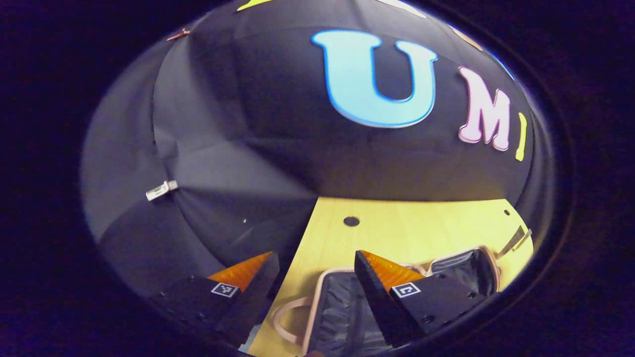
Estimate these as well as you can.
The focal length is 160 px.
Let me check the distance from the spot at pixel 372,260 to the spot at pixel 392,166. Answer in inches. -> approximately 12.9 in
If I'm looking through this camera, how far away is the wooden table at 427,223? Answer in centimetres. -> approximately 35.7 cm
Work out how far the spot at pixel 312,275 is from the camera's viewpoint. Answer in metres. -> approximately 0.254 m
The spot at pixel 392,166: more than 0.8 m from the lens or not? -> no
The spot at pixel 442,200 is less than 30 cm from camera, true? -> no
